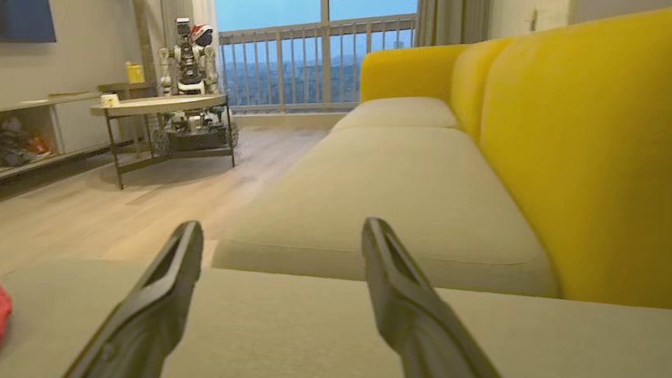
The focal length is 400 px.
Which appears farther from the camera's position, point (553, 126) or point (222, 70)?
point (222, 70)

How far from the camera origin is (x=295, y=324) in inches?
15.26

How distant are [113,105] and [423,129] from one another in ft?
5.36

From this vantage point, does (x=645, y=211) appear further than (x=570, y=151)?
No

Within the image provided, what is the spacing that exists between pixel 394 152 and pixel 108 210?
1432 millimetres

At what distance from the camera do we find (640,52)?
53.5cm

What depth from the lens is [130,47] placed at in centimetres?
337.4

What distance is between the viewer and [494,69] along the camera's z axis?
143.5 cm

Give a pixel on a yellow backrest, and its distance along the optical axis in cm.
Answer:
(632,140), 52.6 cm

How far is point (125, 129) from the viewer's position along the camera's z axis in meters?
2.97

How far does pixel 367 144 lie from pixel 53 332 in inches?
42.09

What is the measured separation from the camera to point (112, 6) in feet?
10.35

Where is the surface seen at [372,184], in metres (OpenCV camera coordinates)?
(0.076, -0.010, 0.890)

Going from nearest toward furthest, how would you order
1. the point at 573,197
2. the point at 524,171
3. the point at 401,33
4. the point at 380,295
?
the point at 380,295 → the point at 573,197 → the point at 524,171 → the point at 401,33

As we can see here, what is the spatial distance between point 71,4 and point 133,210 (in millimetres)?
2025

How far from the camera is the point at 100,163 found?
106.74 inches

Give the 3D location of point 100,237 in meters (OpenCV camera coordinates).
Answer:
(-0.966, 0.200, 1.521)

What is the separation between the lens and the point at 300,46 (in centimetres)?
403.6
